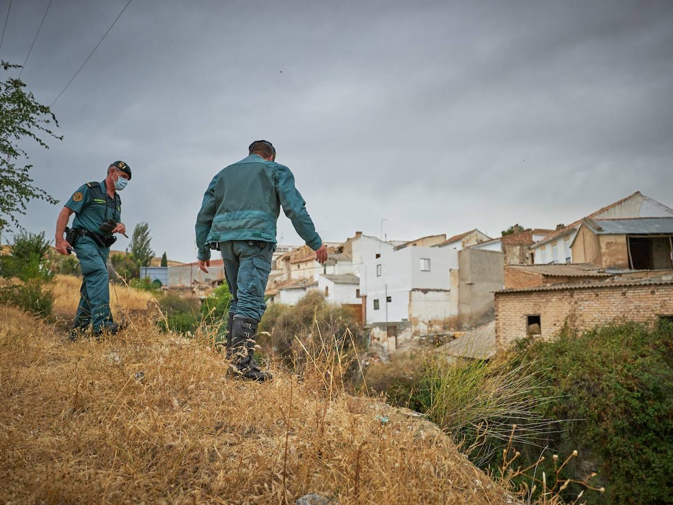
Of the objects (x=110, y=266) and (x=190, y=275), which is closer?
(x=110, y=266)

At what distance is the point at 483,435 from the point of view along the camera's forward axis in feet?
10.3

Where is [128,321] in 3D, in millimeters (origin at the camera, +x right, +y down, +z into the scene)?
(-1821, 603, 4256)

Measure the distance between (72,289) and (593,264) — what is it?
2807 centimetres

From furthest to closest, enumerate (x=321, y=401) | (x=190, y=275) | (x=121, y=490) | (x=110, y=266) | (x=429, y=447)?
1. (x=190, y=275)
2. (x=110, y=266)
3. (x=321, y=401)
4. (x=429, y=447)
5. (x=121, y=490)

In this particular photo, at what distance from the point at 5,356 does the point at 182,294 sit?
90.2 ft

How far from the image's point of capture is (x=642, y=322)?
1974 cm

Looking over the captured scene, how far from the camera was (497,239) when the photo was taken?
4361 centimetres

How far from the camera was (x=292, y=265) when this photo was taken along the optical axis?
193 feet

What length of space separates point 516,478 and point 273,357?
12.4m

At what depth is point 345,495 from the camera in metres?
2.00

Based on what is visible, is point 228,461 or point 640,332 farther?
point 640,332

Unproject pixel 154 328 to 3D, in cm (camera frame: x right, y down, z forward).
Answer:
(-160, 67, 429)

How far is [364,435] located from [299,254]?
56417 mm

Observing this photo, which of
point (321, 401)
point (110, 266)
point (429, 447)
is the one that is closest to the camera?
point (429, 447)

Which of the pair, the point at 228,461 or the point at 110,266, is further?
the point at 110,266

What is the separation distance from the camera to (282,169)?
13.1 ft

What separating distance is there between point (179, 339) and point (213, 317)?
1194 mm

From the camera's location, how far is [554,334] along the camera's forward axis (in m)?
22.0

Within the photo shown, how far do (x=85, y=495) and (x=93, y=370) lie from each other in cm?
166

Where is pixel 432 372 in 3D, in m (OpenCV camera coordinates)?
(0.78, 0.98, 3.95)

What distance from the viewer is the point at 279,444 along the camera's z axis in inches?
92.1

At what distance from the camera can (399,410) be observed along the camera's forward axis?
11.0ft
